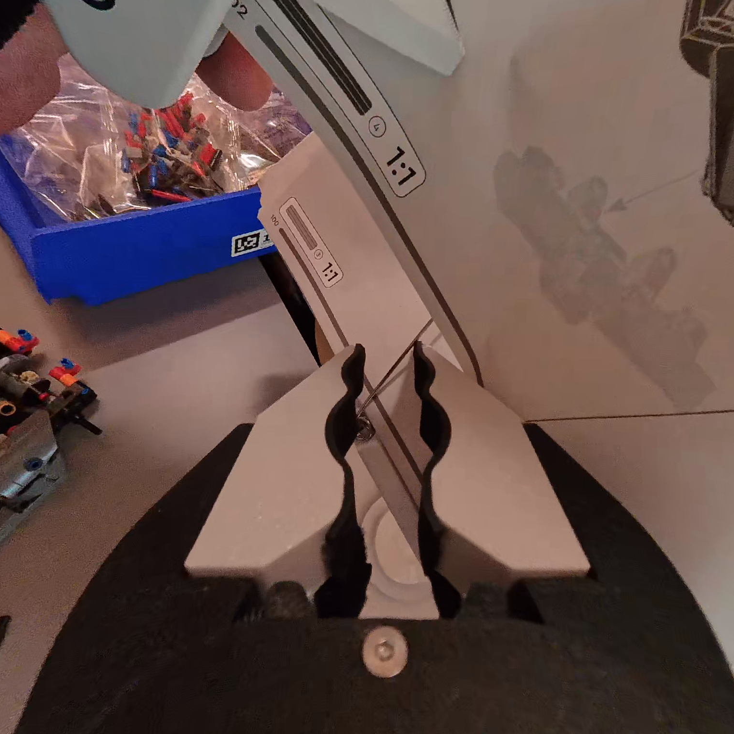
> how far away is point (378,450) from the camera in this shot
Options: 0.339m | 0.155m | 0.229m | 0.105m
0.155m
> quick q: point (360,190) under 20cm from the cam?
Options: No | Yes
Yes
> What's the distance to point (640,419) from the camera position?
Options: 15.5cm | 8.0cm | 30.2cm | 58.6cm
8.0cm
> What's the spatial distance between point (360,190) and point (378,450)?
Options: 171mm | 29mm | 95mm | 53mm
95mm
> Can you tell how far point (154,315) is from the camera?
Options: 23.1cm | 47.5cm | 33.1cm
33.1cm
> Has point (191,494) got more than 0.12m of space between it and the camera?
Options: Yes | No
No
